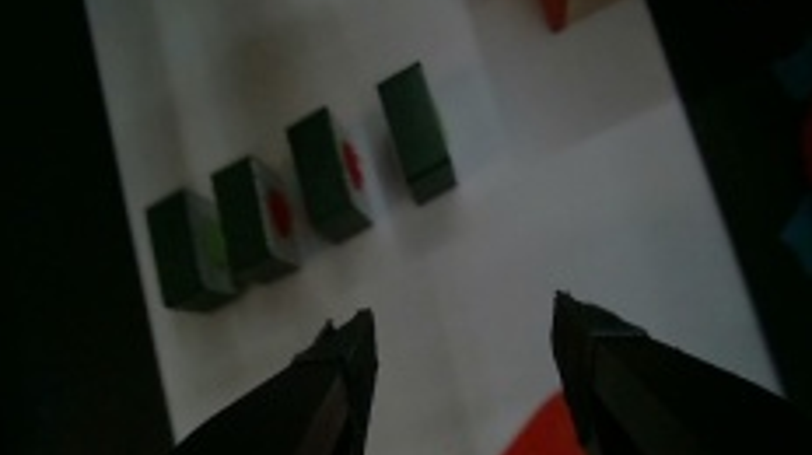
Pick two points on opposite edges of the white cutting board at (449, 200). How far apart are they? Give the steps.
Physical size: about 27.2 cm
Opposite edges: (163, 367), (668, 73)
Apparent size = sqrt((668 - 163)^2 + (367 - 73)^2) = 584 px
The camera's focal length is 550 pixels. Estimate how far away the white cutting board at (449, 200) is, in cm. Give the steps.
Depth = focal length * physical size / apparent size = 550 * 27.2 / 584 = 25.6 cm
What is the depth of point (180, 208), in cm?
24.7
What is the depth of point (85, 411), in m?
0.281
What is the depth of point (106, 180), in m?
0.293
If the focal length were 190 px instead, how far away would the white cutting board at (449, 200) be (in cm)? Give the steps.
Depth = focal length * physical size / apparent size = 190 * 27.2 / 584 = 8.8 cm
